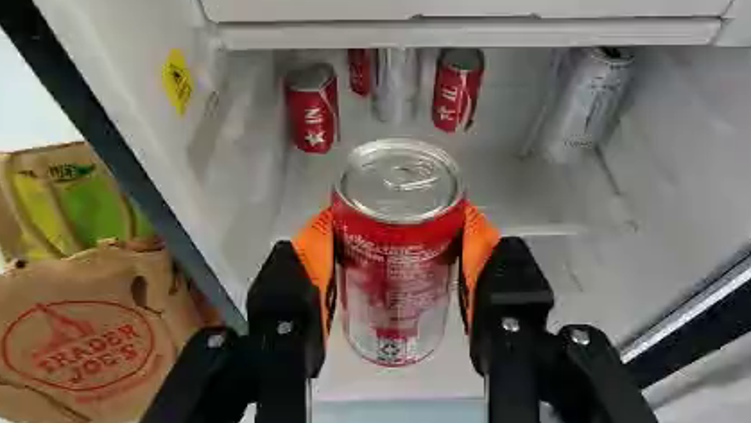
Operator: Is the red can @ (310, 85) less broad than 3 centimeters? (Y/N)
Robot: N
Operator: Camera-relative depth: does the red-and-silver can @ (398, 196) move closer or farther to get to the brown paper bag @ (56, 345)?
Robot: farther
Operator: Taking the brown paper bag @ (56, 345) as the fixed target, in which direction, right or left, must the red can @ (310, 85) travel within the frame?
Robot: left
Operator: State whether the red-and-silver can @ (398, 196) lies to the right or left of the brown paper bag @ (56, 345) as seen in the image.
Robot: right
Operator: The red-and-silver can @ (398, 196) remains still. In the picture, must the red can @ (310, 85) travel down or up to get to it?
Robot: down
